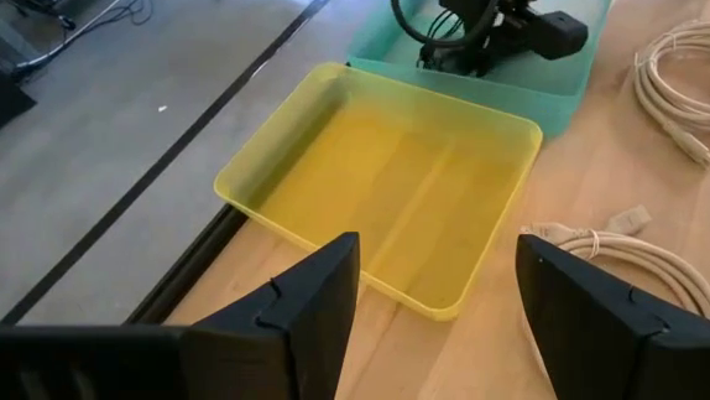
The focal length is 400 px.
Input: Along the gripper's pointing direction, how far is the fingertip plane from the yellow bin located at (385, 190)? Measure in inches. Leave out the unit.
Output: 11.5
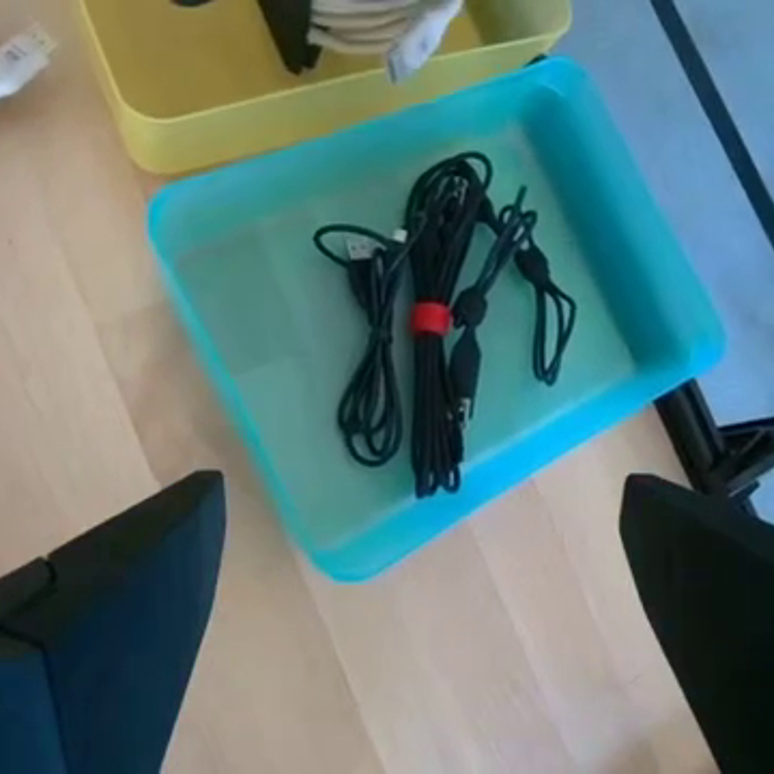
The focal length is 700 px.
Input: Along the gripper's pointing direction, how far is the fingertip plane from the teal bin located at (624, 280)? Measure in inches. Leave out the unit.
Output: 11.9
